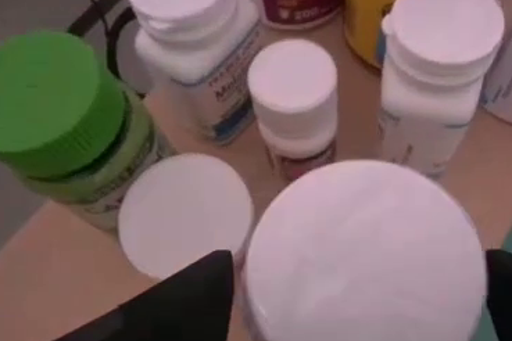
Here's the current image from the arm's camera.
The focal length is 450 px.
The green-capped bottle @ (46, 99) would linger in the frame longest under a pan in which direction, left or right?
(A) right
(B) left
B
If a left-to-right scan line sweeps across the photo, does it pass the gripper before or after the green-capped bottle @ (46, 99)?
(A) before
(B) after
B
